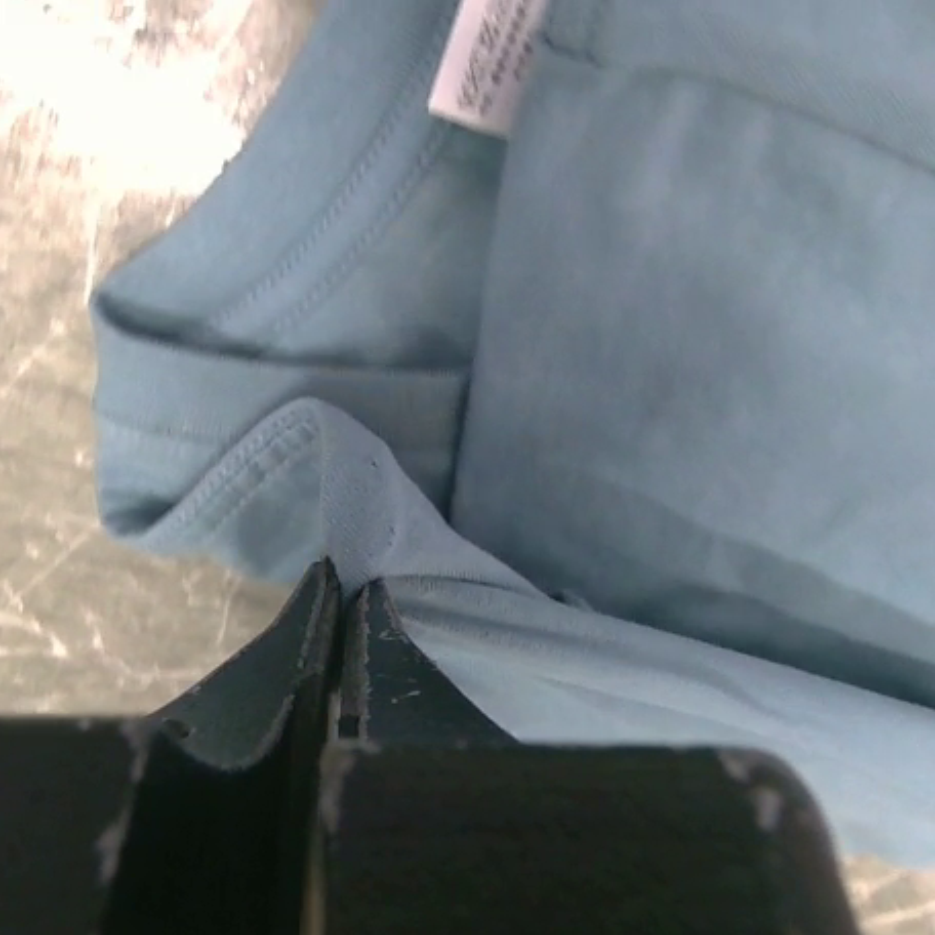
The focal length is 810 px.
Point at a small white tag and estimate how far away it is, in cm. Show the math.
Pixel: (482, 72)
Edges: (450, 40), (528, 66)
Size in the image = sqrt((528 - 450)**2 + (66 - 40)**2) = 82 px
Actual size ~ 1.4 cm
Depth = focal length * actual size / size in the image = 810 * 1.4 / 82 = 13.8 cm
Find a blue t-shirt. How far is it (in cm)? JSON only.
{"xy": [657, 380], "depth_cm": 17.1}
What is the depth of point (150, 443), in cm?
17.5
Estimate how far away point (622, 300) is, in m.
0.159
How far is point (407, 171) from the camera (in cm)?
14.4
